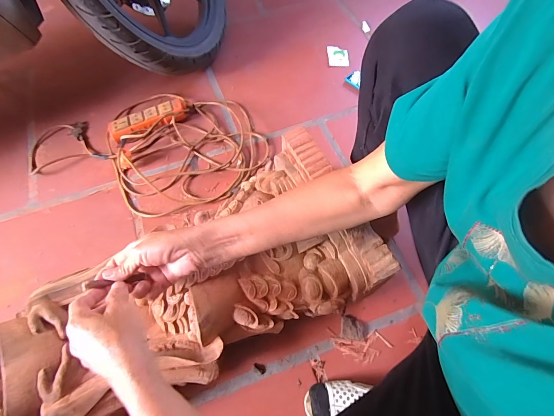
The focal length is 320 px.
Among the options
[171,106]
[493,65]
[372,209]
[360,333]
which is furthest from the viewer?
[171,106]

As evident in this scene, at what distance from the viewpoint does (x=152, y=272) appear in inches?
16.14

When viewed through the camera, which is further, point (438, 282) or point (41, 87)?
point (41, 87)

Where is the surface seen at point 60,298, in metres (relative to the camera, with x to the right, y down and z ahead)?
(-0.339, 0.141, 0.495)

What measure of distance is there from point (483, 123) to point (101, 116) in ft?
3.064

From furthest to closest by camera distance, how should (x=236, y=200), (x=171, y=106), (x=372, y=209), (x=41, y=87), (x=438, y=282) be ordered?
(x=41, y=87)
(x=171, y=106)
(x=236, y=200)
(x=372, y=209)
(x=438, y=282)

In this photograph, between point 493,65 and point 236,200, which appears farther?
point 236,200

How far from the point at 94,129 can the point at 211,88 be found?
0.335 m

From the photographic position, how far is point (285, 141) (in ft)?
1.829

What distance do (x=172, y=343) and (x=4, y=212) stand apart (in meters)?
0.585

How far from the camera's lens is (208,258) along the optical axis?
0.392m

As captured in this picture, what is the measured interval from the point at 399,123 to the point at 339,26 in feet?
2.888

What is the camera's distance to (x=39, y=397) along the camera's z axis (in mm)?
425

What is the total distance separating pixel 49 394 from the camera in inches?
16.71

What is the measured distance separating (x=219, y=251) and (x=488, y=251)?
27.9 cm

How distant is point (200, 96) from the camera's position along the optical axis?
2.971 ft

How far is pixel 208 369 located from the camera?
48.8 cm

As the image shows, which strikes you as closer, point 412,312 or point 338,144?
point 412,312

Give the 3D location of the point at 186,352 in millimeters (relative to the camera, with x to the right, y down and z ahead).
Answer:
(-134, 213, 467)

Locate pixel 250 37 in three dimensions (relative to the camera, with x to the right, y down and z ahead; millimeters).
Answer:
(-86, -549, 1020)

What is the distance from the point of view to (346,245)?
1.544 ft

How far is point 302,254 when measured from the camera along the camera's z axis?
1.572 feet

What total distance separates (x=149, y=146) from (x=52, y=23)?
2.332ft
